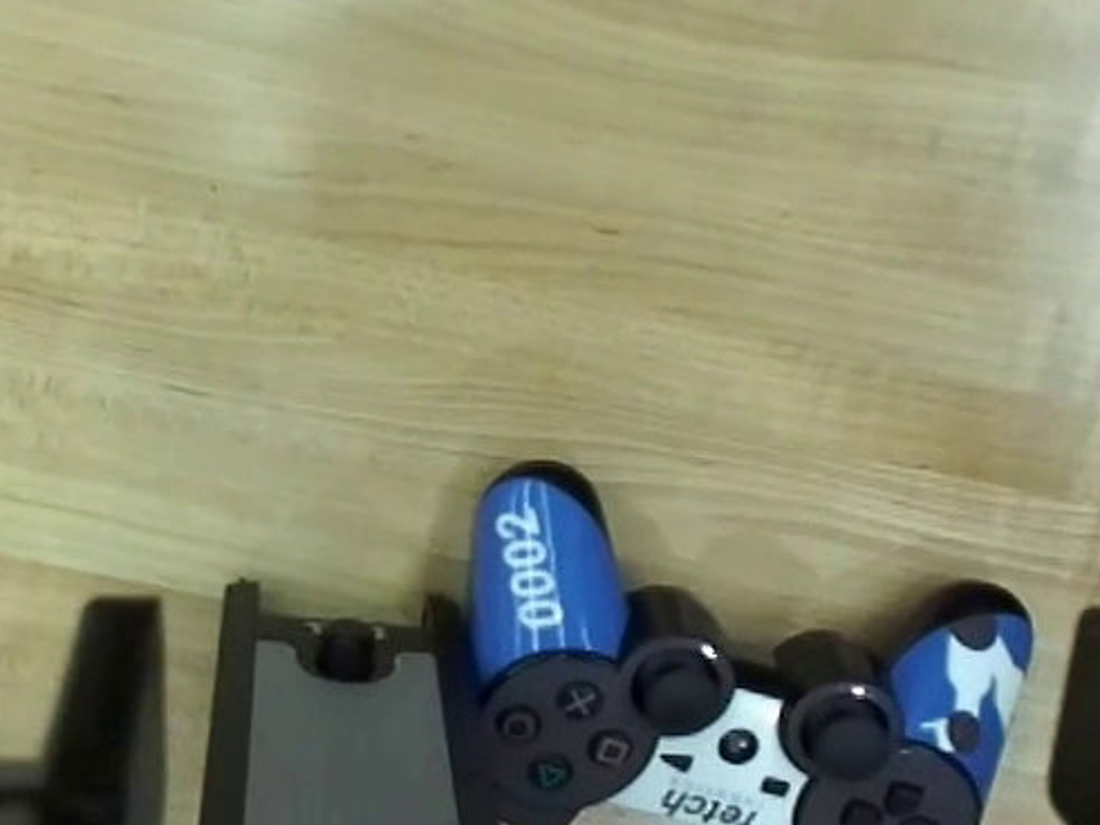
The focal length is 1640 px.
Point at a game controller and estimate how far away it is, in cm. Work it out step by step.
Location: (816, 749)
Opposite edges: (471, 627), (996, 773)
Span in the image = √((996 - 471)² + (773 - 627)²) = 545 px
Physical span ≈ 14.2 cm
Distance = focal length · physical span / span in the image = 1640 · 14.2 / 545 = 42.7 cm
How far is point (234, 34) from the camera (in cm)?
42.6
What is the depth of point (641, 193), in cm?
43.6
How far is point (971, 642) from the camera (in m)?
0.435
